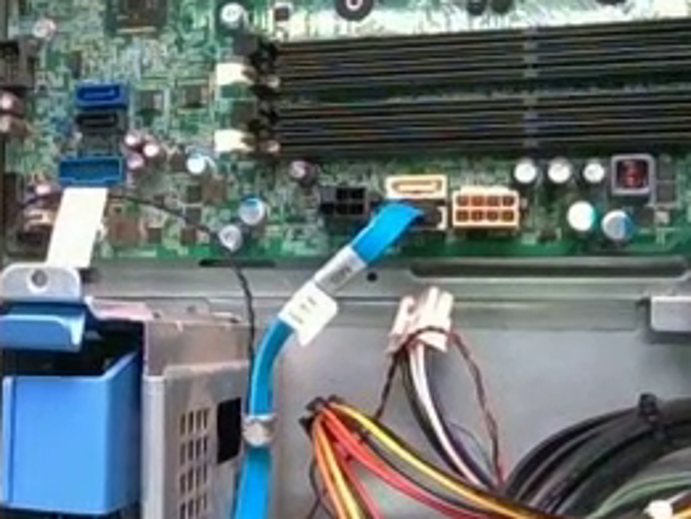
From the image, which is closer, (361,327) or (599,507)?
(599,507)

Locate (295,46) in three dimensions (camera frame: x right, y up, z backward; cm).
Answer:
(-1.7, 6.7, -33.2)

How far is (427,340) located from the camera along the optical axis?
319 mm

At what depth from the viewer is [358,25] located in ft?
1.104

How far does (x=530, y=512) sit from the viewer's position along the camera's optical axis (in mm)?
263

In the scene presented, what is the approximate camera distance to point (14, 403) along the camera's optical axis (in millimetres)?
196

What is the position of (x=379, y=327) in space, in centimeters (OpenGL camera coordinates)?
(1.0, -2.1, -33.8)

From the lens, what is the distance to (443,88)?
0.328m

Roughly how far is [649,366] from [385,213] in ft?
0.325

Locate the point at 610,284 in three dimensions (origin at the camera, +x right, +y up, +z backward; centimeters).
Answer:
(7.7, -0.8, -33.1)

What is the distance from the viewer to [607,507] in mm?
313

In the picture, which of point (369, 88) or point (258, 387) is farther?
point (369, 88)

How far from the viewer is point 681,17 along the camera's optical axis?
32.0cm

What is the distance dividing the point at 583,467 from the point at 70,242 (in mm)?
147

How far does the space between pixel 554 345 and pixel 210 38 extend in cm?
14.5

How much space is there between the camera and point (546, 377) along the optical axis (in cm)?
33.3

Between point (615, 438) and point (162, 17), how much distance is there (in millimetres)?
189

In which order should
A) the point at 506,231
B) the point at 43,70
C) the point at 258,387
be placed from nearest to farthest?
the point at 258,387
the point at 506,231
the point at 43,70

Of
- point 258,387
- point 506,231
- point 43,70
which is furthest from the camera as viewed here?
point 43,70

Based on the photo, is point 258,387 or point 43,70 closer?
point 258,387

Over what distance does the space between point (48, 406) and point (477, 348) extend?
0.169 metres

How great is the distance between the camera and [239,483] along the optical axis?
272 millimetres

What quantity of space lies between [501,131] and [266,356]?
10.0cm
